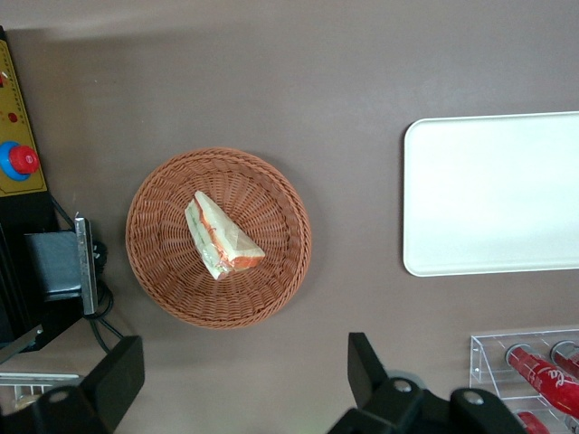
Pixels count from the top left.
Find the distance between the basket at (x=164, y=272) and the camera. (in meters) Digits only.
0.592

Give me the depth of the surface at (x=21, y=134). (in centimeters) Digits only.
53.8

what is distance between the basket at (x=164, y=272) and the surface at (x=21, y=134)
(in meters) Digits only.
0.304

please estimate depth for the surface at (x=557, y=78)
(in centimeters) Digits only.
55.4

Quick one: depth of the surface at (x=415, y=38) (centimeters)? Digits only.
54.4

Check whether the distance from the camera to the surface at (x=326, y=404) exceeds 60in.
Nope.

